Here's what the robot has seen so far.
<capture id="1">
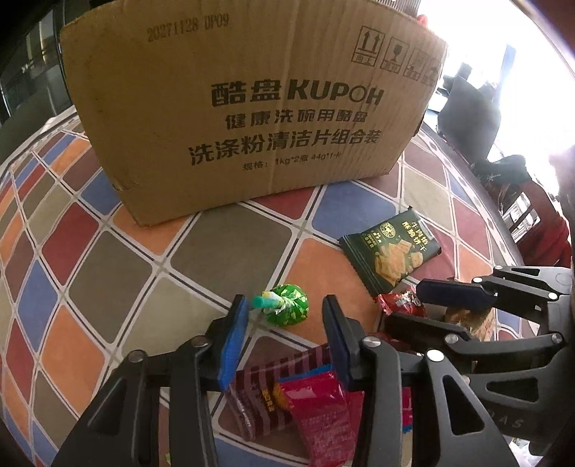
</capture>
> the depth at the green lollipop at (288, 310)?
11.0 cm
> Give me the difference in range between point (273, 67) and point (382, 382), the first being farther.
2.2 cm
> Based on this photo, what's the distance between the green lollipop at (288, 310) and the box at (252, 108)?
10.4 cm
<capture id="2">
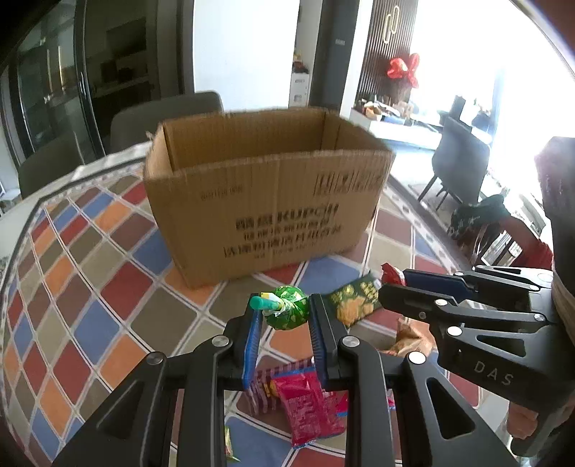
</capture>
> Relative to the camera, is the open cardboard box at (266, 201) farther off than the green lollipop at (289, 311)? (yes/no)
Yes
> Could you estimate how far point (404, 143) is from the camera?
222.1 cm
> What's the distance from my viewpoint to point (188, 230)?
17.1 cm
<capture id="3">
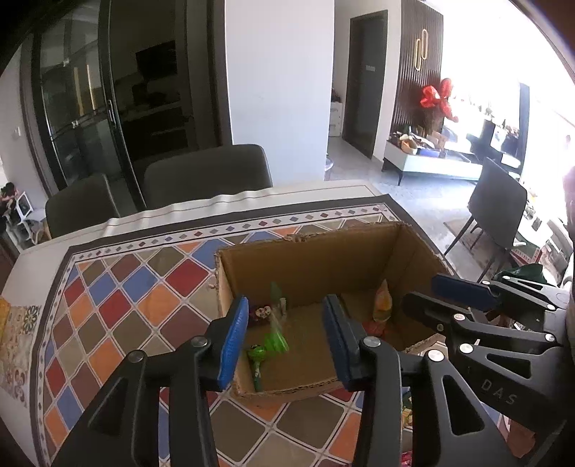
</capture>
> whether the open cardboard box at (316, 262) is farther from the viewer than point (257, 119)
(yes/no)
No
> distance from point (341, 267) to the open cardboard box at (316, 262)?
4.1 cm
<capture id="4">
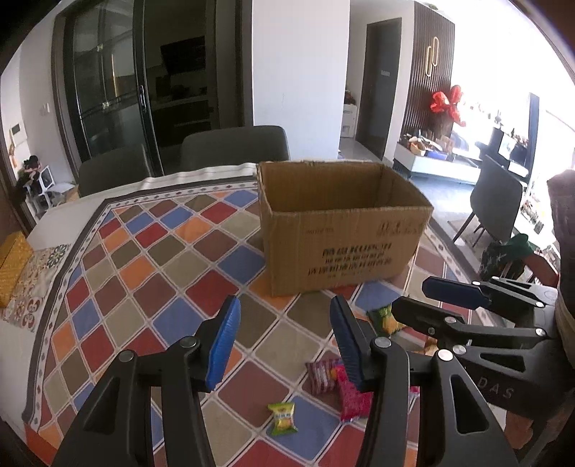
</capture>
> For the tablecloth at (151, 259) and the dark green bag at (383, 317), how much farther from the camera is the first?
8.6 cm
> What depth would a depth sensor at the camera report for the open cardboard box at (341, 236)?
25.4 cm
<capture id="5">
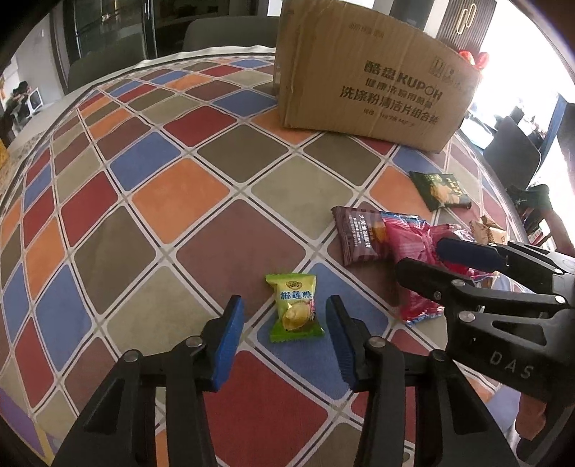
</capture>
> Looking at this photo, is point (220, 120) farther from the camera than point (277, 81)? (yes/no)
No
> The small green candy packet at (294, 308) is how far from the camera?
11.6 cm
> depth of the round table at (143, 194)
15.8 cm
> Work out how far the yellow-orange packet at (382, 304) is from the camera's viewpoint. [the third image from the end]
27.8 cm
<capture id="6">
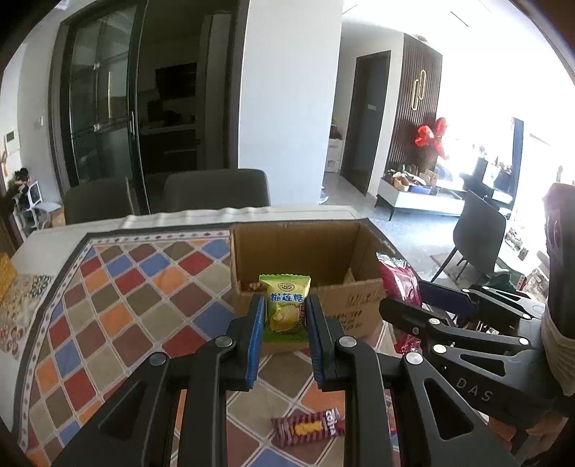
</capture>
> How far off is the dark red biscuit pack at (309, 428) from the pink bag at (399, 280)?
23.4 cm
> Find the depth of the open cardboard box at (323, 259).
40.3 cm
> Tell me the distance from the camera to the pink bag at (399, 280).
13.9 cm
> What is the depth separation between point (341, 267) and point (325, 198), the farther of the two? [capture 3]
28.1 cm
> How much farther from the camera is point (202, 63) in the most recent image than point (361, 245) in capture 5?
90.7 cm
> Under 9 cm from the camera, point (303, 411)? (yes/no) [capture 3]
No
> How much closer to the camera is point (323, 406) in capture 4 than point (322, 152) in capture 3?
113.6 cm
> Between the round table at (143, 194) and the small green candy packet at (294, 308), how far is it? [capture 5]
15.3 cm
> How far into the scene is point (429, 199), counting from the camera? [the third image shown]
193.8 cm
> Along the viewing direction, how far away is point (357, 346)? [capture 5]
7.5 cm
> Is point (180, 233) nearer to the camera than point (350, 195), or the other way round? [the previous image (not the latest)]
Point (180, 233)
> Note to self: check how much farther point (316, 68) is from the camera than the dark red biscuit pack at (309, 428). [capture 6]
82.1 cm
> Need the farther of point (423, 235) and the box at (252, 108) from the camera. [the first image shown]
Point (423, 235)
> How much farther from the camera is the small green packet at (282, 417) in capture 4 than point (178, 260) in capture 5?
5.5 cm
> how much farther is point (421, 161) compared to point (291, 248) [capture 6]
185.2 cm
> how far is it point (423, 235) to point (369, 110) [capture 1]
10.9 cm
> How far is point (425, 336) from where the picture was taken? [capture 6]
10.0 cm
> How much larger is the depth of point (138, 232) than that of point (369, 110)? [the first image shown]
2.7 cm
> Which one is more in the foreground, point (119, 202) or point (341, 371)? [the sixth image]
Point (341, 371)
